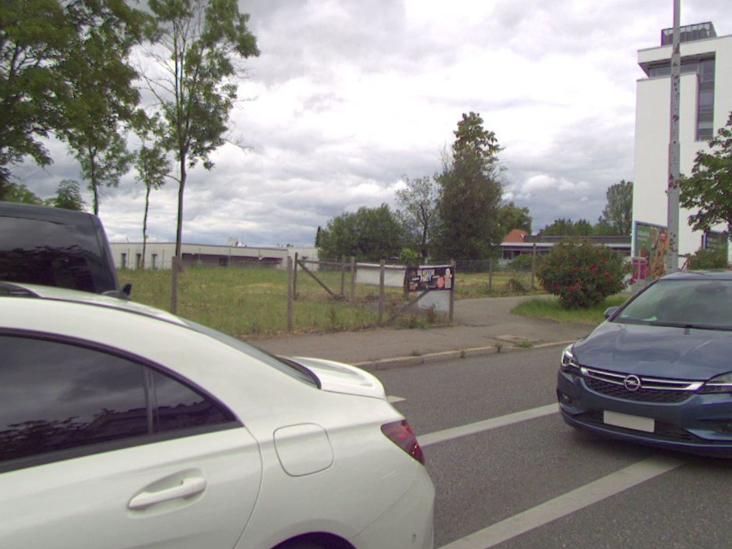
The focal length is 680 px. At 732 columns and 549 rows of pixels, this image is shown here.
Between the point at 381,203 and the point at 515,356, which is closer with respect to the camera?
the point at 515,356

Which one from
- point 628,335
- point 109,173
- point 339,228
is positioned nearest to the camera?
point 628,335

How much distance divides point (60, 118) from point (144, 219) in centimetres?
1288

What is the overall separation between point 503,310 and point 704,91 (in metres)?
67.1

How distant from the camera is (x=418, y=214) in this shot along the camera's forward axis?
2346 inches

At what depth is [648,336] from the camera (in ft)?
18.9

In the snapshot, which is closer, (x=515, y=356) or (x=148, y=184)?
(x=515, y=356)

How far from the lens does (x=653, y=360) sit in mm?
5413

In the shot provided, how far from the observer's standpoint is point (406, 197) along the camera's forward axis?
61.3 metres

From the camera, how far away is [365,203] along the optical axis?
56566mm

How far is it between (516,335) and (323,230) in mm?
43777

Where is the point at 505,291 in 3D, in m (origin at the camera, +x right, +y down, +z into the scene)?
(5.04, 0.59, 25.13)

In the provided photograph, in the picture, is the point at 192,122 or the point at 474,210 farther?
the point at 474,210

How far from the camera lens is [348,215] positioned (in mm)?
56725

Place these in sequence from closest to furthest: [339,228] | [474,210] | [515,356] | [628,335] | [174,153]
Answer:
[628,335]
[515,356]
[174,153]
[339,228]
[474,210]

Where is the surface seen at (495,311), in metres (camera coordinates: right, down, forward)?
(3.37, 0.93, 18.14)

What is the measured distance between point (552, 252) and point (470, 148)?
4062cm

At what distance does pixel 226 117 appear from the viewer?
3167 cm

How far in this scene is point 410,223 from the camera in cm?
6103

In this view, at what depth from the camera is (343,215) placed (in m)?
57.3

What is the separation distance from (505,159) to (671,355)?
2488 inches

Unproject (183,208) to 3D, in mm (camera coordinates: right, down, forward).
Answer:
(-8925, -3092, 32567)

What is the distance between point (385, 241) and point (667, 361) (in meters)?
52.1
